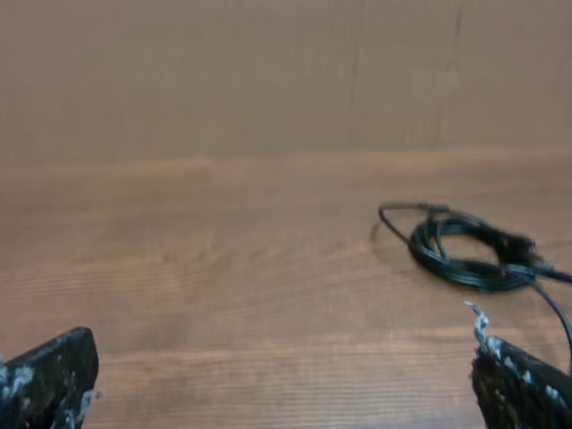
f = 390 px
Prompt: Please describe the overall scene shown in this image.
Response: A brown wood-grain surface stretches across the view, with a plain beige upright surface behind it. A coiled dark cable rests towards the right side. Two dark gripper fingers with pale, worn-looking patches enter from the lower corners.

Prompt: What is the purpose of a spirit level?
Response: A spirit level is used to check whether a surface is perfectly horizontal or vertical.

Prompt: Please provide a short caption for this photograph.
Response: Coiled dark cable on a wooden surface

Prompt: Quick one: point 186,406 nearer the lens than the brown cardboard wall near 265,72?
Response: yes

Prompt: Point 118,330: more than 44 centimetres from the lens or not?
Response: no

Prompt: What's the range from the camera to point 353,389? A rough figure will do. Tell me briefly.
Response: The depth is 27 centimetres.

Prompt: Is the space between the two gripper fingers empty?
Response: Yes, nothing is held between the fingers.

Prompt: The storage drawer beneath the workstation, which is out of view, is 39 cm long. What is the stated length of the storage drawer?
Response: 39 cm

